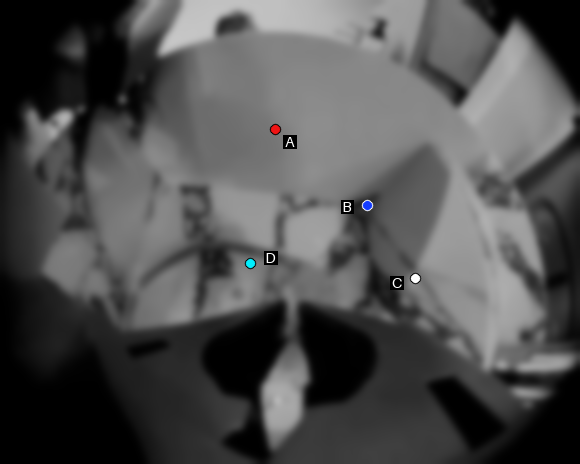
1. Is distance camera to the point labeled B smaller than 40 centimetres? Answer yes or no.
Yes
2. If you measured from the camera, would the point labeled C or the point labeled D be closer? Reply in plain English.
the point labeled C
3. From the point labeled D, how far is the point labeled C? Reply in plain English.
About 16.6 centimetres, straight-line.
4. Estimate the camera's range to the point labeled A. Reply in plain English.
That's 10.3 centimetres.
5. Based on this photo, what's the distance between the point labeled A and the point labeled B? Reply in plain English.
Close to 16.1 centimetres.
